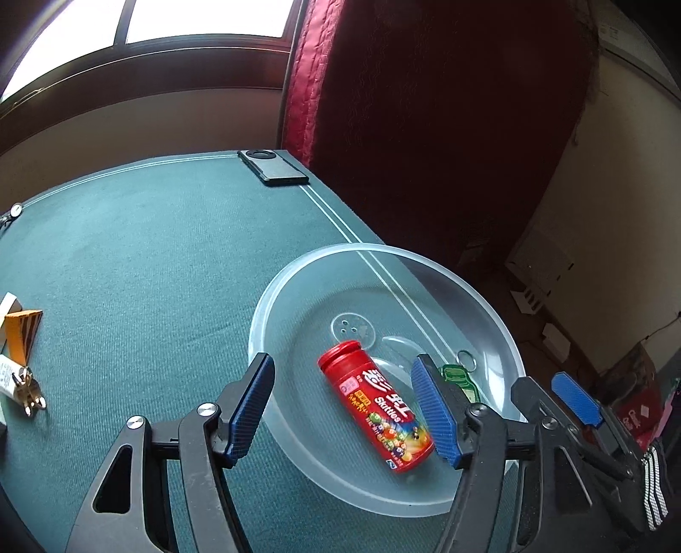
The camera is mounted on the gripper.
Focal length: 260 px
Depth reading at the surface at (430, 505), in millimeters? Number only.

96

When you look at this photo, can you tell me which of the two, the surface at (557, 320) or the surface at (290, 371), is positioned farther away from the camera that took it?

surface at (557, 320)

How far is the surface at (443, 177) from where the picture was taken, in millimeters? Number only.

655

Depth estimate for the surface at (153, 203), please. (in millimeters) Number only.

259

